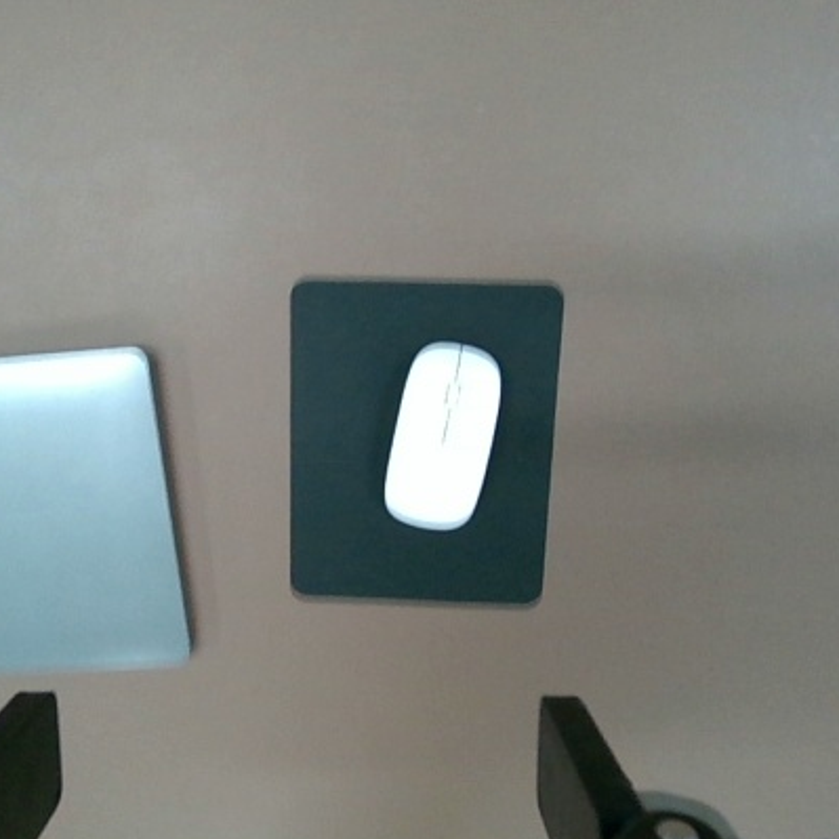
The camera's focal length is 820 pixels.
Prompt: Not the length, the width: how wide is the mouse? Round it.
Response: Around 6 cm.

Prompt: Please tell me how long the mouse is. Round it.
Response: Around 12 cm.

Prompt: Compute the depth of the mouse in camera coordinates. Round it.
Response: Around 48 cm.

